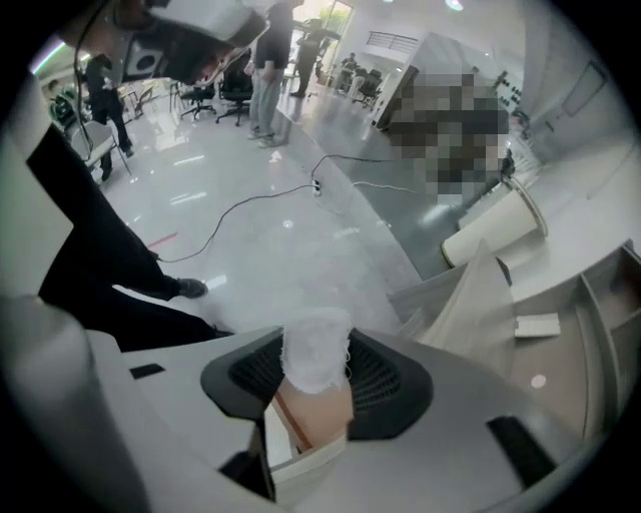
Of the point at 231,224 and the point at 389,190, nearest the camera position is the point at 231,224.
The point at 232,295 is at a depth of 31.8 in.
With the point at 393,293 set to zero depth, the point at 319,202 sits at 8.5 in.
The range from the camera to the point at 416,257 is 38.2 in.
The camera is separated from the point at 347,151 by 53.3 in.
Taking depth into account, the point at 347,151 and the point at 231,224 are 51.2 in apart.
